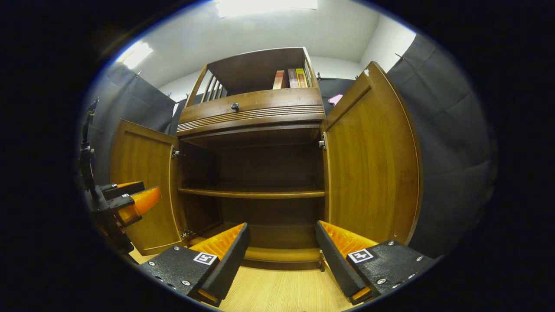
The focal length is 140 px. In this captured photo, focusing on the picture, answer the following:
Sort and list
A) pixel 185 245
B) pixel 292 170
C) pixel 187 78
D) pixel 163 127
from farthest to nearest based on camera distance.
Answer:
pixel 187 78
pixel 163 127
pixel 292 170
pixel 185 245

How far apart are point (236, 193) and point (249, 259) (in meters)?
0.302

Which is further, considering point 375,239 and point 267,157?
point 267,157

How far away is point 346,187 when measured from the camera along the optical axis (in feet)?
0.863

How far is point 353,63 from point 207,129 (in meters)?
2.341

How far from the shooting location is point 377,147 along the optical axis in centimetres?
15.6

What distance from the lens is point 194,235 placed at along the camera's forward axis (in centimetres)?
47.0

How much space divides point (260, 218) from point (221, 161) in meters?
0.448

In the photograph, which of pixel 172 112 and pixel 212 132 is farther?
pixel 172 112

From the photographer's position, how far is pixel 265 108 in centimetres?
43.8

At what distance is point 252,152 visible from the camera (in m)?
0.777

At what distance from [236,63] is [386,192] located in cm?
95.4

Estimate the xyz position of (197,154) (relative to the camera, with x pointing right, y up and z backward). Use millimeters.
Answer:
(-397, 30, -605)

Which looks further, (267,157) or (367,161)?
(267,157)

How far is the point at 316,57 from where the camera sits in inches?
56.39

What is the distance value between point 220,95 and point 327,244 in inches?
42.51

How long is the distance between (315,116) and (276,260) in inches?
22.92

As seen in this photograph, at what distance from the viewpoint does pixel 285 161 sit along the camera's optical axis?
29.49 inches

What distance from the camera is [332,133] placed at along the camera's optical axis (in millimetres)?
332

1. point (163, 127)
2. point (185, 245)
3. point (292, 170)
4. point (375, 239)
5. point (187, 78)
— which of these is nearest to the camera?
point (375, 239)

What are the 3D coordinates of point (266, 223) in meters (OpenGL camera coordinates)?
(-0.073, -0.428, -0.735)

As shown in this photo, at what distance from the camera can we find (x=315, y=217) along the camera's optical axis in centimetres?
70.7

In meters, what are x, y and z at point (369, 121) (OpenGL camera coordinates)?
(0.136, 0.064, -0.168)
